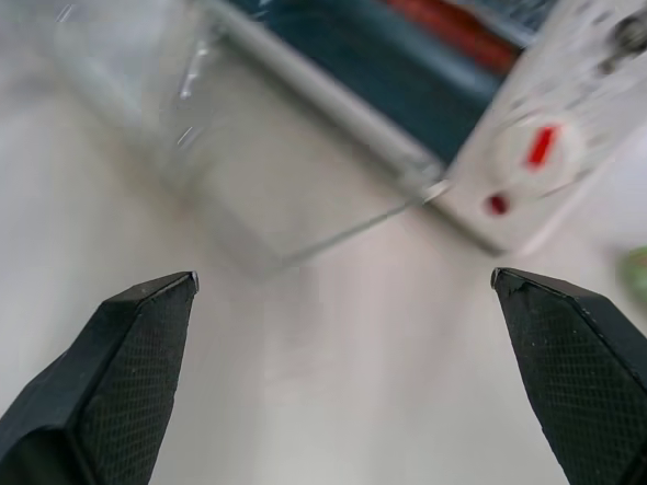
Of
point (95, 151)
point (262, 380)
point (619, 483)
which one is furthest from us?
point (95, 151)

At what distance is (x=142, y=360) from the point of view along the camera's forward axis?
0.072 meters

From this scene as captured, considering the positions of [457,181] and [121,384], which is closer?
[121,384]

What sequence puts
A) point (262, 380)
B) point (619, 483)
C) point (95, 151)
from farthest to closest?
1. point (95, 151)
2. point (262, 380)
3. point (619, 483)

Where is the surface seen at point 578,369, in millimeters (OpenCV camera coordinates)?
(42, 21, 70)

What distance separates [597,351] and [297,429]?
0.124 m

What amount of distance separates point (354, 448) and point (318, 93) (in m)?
0.214

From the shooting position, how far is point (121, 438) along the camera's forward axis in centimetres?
6.5

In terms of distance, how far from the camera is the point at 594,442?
0.066m

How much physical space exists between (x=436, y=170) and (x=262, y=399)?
16.6cm

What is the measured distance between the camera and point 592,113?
0.639 ft

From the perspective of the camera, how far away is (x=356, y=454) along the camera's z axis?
163 millimetres

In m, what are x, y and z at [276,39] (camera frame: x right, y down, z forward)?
(-0.032, -0.138, 0.297)

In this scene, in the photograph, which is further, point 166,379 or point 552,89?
point 552,89

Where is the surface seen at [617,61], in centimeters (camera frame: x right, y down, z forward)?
(12.6, -7.7, 18.3)

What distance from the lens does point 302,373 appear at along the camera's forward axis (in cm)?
18.0

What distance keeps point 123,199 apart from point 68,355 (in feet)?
0.558

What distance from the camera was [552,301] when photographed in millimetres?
79

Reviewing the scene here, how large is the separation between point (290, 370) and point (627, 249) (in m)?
0.243

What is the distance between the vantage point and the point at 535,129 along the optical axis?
0.703 feet

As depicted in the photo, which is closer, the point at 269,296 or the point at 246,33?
the point at 269,296

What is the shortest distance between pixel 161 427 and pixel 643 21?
0.221m

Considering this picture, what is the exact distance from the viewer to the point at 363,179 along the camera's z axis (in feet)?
0.904
